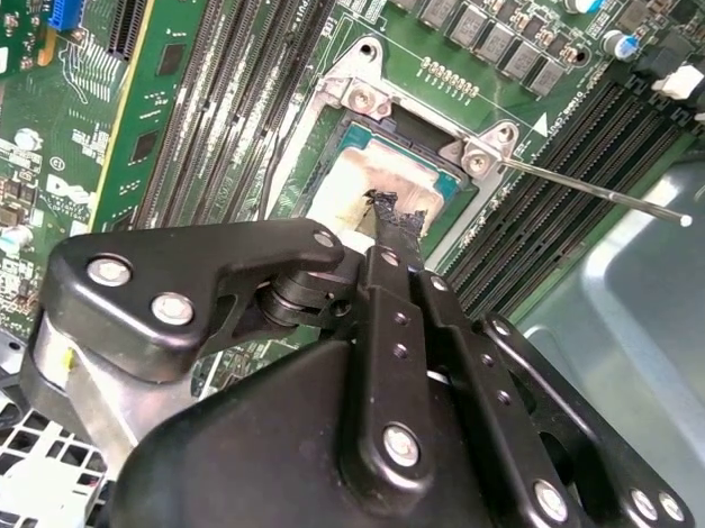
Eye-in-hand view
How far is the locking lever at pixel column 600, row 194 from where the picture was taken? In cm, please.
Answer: 11.4
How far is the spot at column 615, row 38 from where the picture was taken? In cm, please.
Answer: 13.6
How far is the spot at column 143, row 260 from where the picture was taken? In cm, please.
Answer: 7.5
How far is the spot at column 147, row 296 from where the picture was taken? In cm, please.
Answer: 6.9
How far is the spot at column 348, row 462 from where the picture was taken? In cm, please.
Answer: 6.1
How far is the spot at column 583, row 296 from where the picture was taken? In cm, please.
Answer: 18.2
